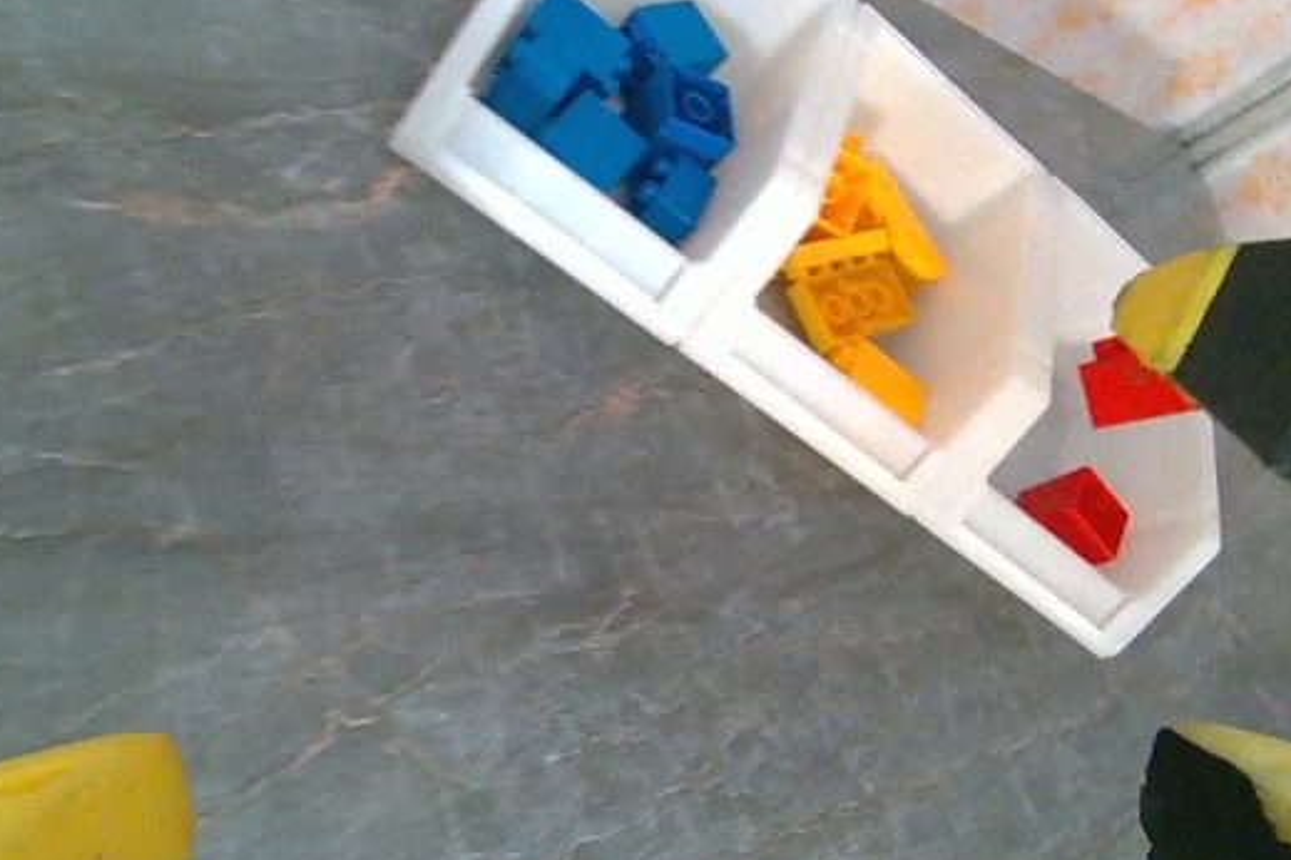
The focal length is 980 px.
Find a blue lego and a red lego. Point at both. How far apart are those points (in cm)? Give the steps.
Blue lego: at (672, 31), depth ≈ 41.3 cm
Red lego: at (1075, 508), depth ≈ 42.6 cm
Difference across the image ≈ 26.9 cm
Depth difference = 42.6 - 41.3 = 1.3 cm
Total distance = √(difference across the image² + depth difference²) = √(26.9² + 1.3²) = 26.9 cm
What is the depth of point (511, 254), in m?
0.363
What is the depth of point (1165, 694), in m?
0.481
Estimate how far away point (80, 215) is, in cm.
28.2
